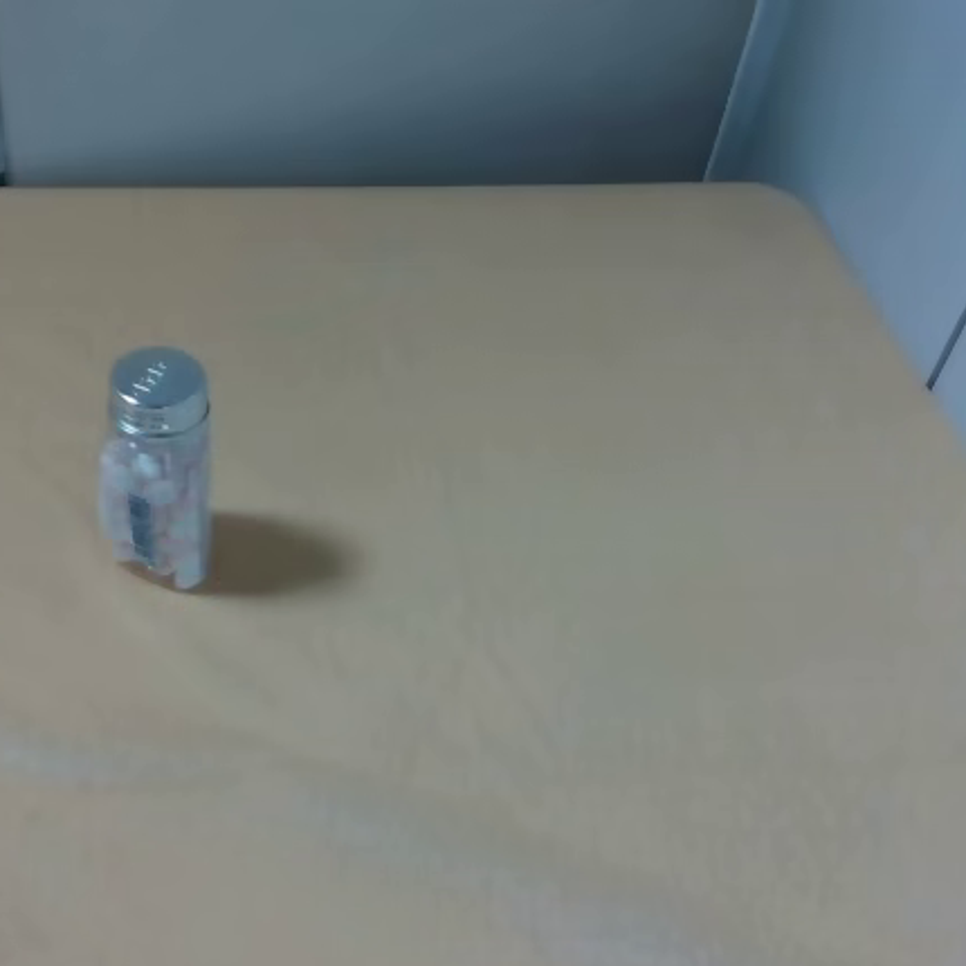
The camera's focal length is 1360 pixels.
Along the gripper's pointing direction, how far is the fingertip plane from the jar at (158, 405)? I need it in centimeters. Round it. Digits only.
32
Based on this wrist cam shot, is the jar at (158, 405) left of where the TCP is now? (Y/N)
Y
